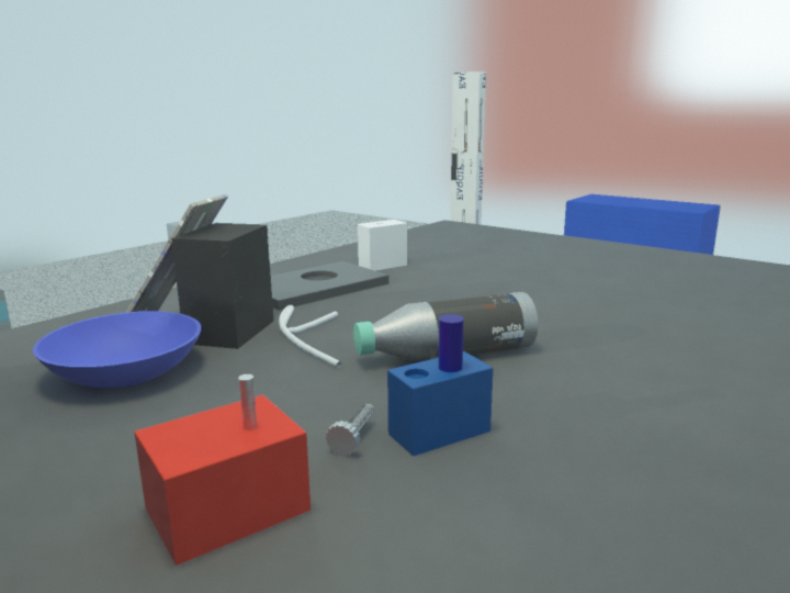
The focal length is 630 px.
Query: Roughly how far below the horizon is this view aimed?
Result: roughly 17 degrees
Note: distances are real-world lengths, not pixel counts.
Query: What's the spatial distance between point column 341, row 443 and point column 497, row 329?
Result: roughly 216 millimetres
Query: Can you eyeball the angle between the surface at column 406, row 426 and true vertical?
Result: roughly 0 degrees
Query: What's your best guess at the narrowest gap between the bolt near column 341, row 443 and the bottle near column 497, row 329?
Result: roughly 94 millimetres
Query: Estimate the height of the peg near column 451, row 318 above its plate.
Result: roughly 38 millimetres
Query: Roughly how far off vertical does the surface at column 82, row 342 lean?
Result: roughly 39 degrees
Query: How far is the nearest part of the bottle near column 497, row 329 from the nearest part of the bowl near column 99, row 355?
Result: roughly 141 millimetres
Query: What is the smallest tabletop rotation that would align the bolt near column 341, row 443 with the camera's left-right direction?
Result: roughly 69 degrees
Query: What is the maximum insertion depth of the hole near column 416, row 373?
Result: roughly 5 millimetres
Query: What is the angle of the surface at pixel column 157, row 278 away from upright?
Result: roughly 37 degrees
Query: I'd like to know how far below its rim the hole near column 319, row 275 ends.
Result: roughly 8 millimetres
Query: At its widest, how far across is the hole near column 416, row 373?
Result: roughly 18 millimetres
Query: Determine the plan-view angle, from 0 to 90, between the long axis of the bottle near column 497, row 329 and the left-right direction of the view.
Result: roughly 17 degrees
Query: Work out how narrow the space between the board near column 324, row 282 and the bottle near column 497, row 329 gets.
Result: roughly 184 millimetres
